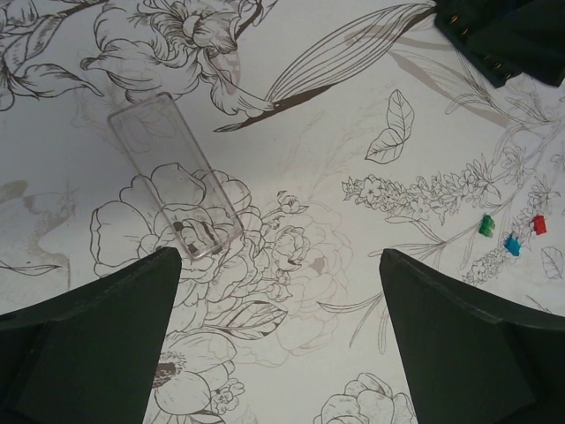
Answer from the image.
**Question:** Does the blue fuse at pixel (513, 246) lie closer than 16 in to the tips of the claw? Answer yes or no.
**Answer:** Yes.

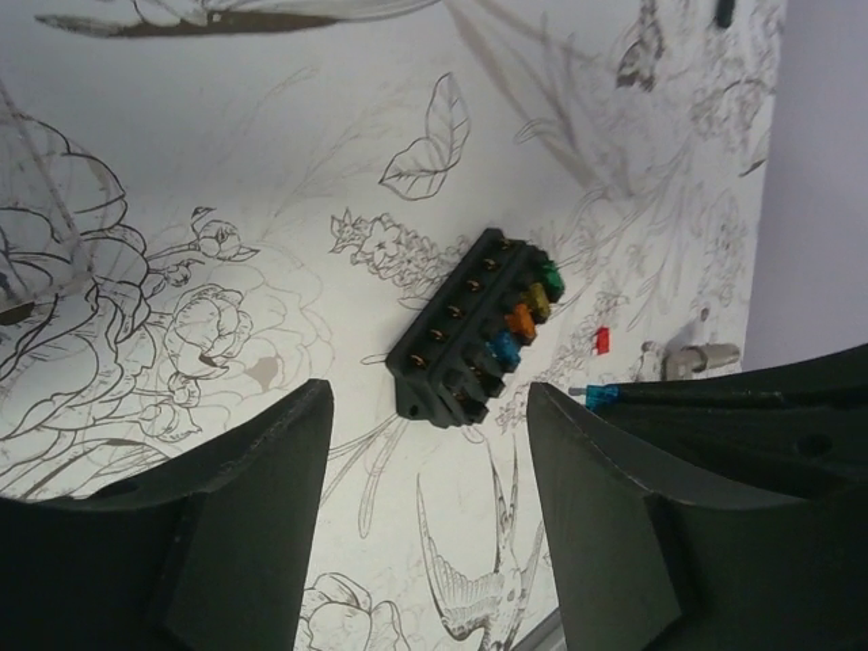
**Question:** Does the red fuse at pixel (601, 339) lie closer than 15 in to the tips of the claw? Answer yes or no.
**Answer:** Yes.

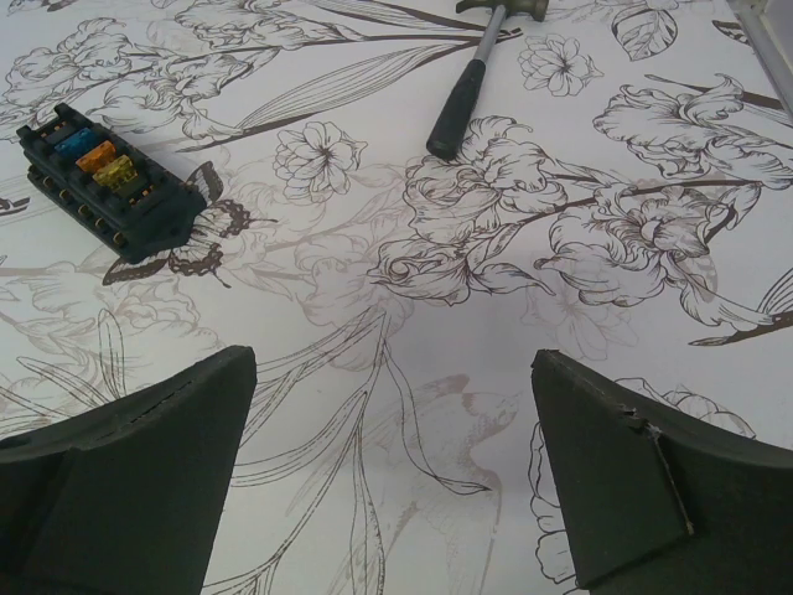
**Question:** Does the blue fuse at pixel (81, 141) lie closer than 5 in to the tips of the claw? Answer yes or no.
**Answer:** No.

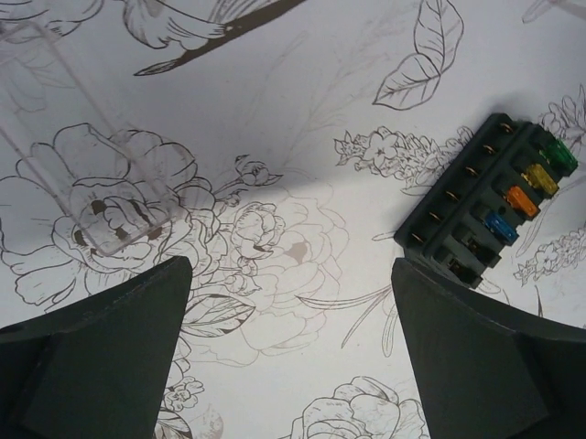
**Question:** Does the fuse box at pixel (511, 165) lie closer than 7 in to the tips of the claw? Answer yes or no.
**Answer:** Yes.

